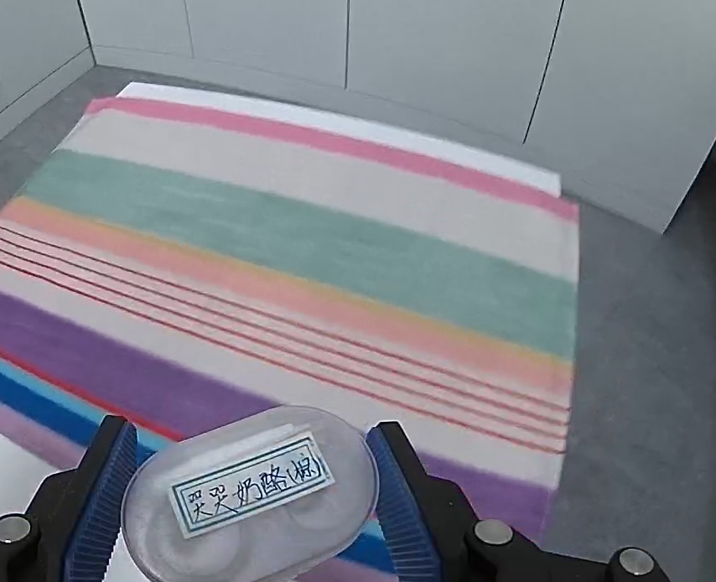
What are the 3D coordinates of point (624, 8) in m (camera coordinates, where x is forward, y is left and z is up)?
(0.837, -0.574, 0.555)

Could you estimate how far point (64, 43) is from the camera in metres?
1.301

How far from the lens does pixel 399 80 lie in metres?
1.191

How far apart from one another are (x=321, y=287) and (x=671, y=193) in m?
1.091

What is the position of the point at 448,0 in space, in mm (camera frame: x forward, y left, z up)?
(984, -225, 618)

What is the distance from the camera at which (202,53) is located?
131.7 centimetres

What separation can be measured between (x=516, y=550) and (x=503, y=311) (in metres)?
0.365

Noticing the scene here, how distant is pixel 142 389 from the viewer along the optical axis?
1.144ft

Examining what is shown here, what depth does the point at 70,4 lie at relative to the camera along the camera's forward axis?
1.250 meters

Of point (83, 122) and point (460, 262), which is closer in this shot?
point (460, 262)

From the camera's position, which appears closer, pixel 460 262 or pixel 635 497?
pixel 460 262

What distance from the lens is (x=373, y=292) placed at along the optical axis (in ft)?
1.387

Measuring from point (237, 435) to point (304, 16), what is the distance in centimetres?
124.3

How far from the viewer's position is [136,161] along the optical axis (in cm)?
49.7

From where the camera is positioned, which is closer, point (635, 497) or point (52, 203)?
point (52, 203)

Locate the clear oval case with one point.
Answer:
(253, 503)

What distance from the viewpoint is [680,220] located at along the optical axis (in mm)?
1245

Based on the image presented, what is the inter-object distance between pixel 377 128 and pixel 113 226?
0.988 feet
